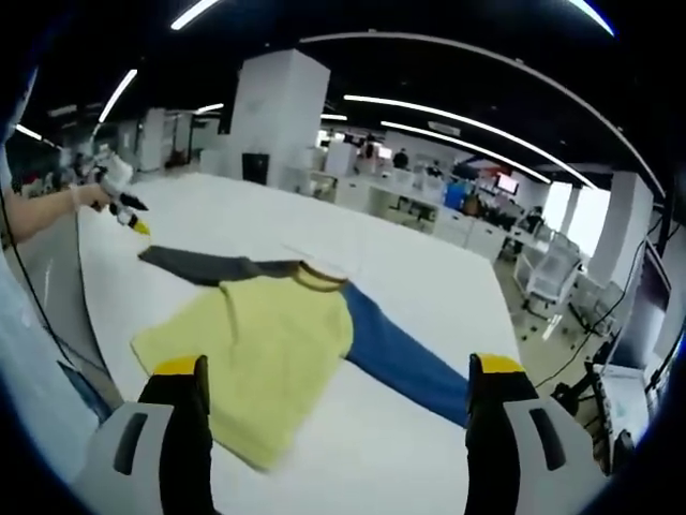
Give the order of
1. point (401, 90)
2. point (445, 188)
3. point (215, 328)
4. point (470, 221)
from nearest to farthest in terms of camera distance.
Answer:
point (215, 328), point (470, 221), point (445, 188), point (401, 90)

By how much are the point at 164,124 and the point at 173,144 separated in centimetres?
72.5

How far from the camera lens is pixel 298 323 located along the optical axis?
40.0 cm

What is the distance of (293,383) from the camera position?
28.2 centimetres

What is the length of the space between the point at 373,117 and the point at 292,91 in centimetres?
415.4

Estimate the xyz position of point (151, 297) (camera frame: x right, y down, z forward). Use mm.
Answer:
(-391, 82, 354)

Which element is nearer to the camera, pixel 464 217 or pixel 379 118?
pixel 464 217

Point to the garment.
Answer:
(274, 350)

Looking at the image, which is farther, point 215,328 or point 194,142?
point 194,142

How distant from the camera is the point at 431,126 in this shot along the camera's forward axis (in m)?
5.08

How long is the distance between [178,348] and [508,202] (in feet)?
16.31

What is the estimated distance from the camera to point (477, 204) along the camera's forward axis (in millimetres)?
2025

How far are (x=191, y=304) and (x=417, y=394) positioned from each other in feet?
1.44

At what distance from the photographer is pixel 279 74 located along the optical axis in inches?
89.69

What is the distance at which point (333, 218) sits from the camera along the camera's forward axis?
3.357 feet

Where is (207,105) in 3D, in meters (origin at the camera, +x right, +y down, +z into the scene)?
(-3.608, -4.220, 4.443)

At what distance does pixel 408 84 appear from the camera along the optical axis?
330.8 centimetres

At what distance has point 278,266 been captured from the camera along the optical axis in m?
0.54
